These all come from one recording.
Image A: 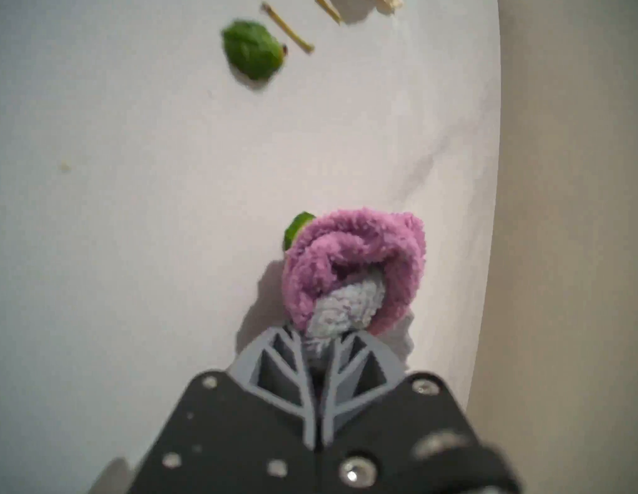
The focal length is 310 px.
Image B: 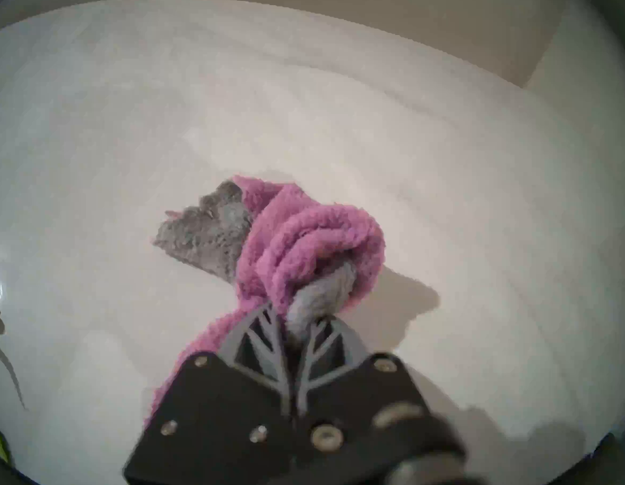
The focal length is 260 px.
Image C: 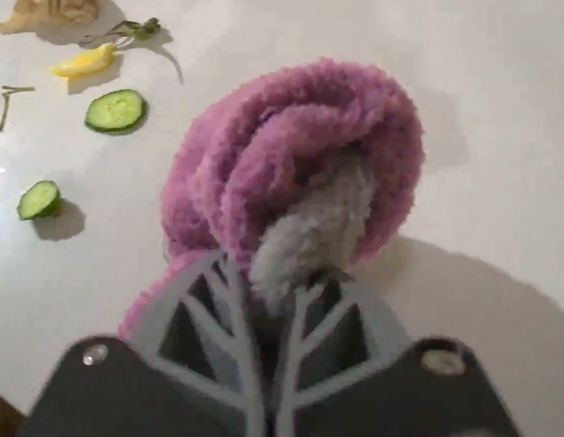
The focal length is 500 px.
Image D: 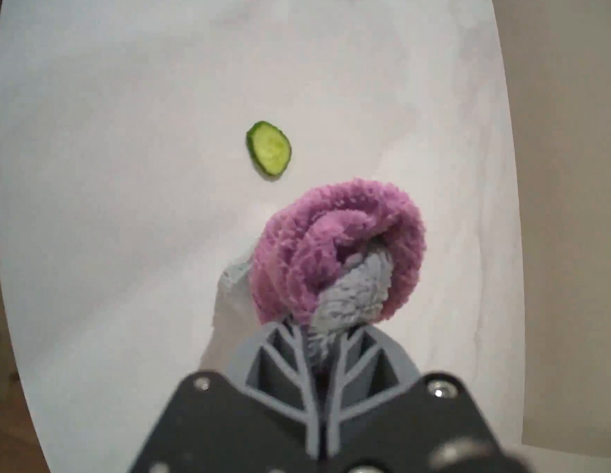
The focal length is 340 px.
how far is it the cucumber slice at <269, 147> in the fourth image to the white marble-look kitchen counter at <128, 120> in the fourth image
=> That's roughly 7.6 centimetres.
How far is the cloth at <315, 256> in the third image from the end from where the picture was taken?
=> 9.6 centimetres.
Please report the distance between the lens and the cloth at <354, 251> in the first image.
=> 10.5 centimetres.
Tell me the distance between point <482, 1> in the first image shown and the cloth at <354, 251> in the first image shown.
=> Roughly 64.8 centimetres in a straight line.
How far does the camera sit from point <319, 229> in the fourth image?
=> Roughly 10.0 centimetres from the viewpoint.
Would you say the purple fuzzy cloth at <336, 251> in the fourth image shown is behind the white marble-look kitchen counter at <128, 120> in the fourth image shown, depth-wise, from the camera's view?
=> No.
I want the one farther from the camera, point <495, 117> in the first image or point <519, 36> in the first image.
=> Point <519, 36> in the first image is the farther one.
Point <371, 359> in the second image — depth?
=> It's roughly 7.7 centimetres from the lens.
